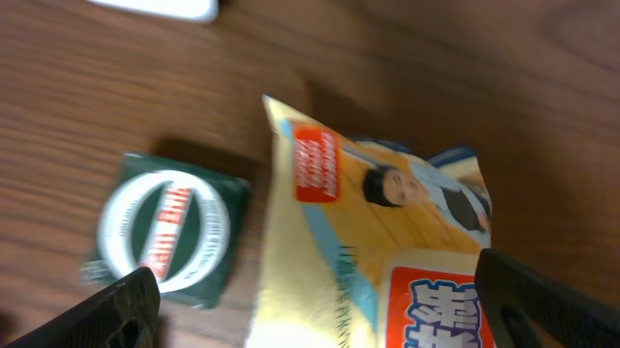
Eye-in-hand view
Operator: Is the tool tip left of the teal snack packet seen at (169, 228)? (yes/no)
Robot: no
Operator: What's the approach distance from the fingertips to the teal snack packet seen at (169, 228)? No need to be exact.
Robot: about 5 cm
